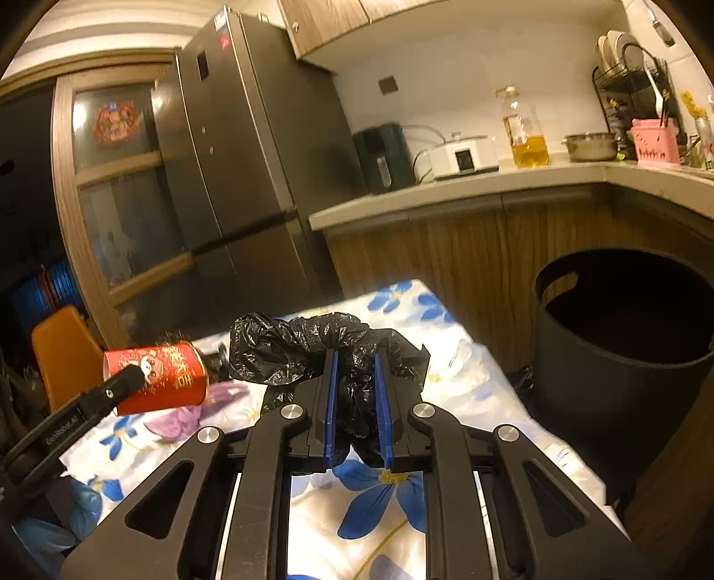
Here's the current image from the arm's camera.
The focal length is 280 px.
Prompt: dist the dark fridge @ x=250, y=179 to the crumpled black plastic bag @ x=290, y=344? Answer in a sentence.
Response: It's about 88.6 centimeters.

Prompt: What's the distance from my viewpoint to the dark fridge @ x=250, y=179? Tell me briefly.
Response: Around 83.8 centimeters.

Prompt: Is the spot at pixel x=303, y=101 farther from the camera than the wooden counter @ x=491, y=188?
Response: yes

